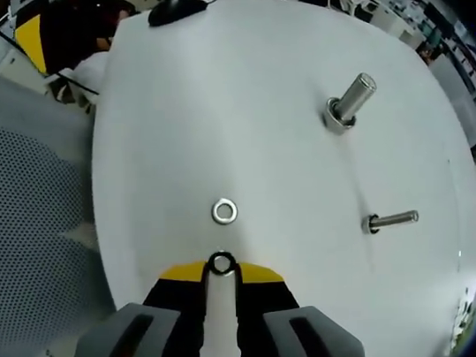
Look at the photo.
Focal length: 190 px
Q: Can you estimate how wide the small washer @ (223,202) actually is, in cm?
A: 1.8
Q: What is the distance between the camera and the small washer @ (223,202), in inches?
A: 5.5
